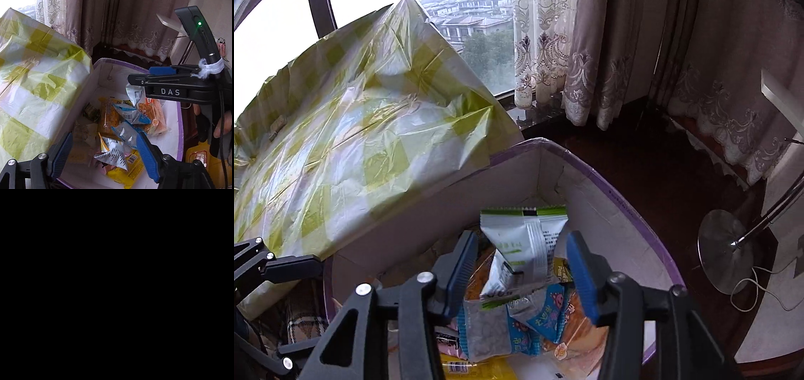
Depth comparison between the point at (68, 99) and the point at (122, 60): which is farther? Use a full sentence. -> Between the point at (68, 99) and the point at (122, 60), the one lying at greater depth is the point at (122, 60).
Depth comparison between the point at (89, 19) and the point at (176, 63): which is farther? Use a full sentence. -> Between the point at (89, 19) and the point at (176, 63), the one lying at greater depth is the point at (176, 63).
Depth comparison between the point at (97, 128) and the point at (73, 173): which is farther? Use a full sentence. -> Between the point at (97, 128) and the point at (73, 173), the one lying at greater depth is the point at (97, 128).
